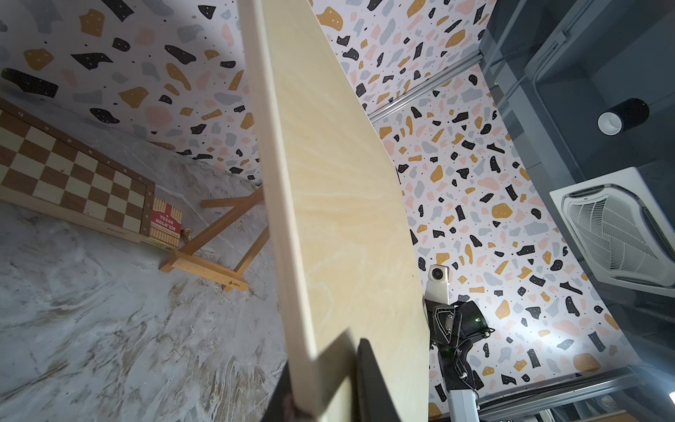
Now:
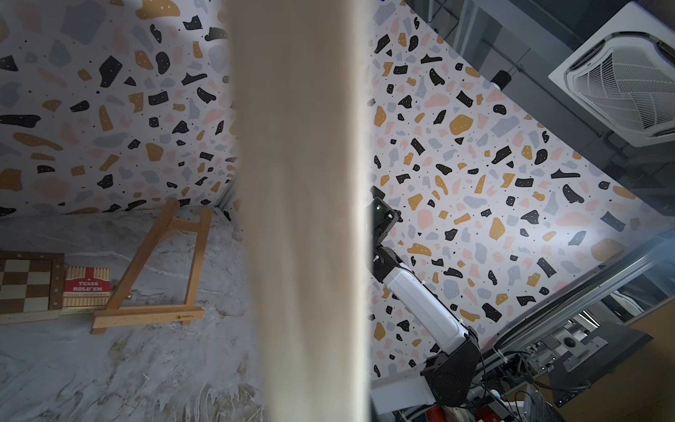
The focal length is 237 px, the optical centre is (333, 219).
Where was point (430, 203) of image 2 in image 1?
[455, 265]
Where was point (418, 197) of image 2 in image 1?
[446, 256]
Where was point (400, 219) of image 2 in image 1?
[424, 269]
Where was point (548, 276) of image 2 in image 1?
[533, 367]
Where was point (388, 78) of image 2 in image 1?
[455, 147]
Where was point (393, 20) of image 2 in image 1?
[476, 103]
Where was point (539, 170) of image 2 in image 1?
[552, 275]
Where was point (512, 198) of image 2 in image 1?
[523, 289]
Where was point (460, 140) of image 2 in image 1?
[496, 224]
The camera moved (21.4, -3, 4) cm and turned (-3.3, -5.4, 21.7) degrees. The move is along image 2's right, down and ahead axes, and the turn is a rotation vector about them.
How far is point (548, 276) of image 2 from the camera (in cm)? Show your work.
Same point in image 1: (533, 367)
Lens distortion: small, but non-square pixels can throw off triangulation
Depth ≈ 67.4 cm
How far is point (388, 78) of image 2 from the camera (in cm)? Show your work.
Same point in image 1: (455, 147)
Lens distortion: small, but non-square pixels can throw off triangulation
Depth ≈ 77.4 cm
